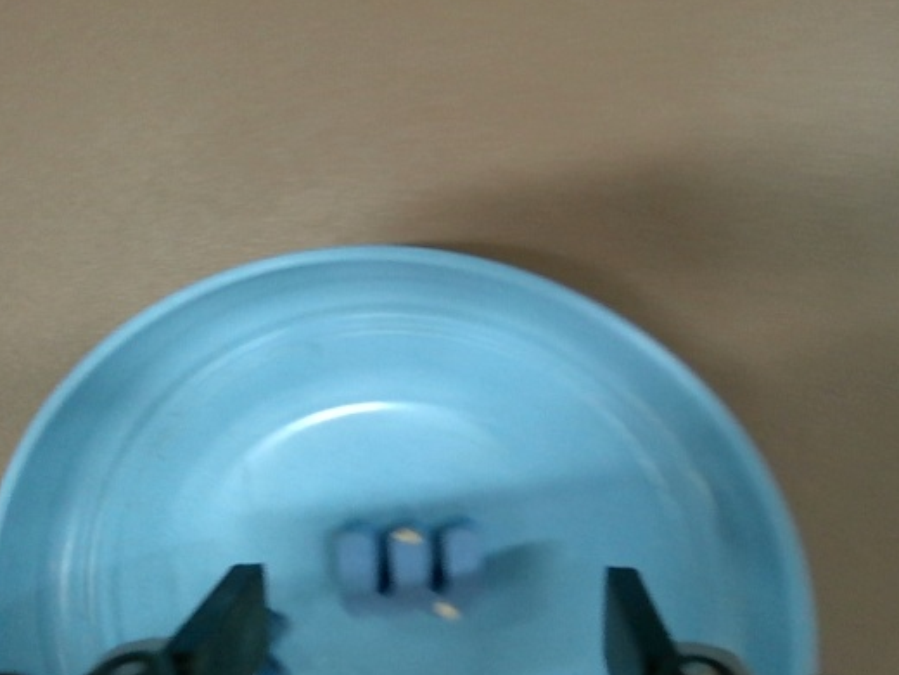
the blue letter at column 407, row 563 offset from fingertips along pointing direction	0.8cm
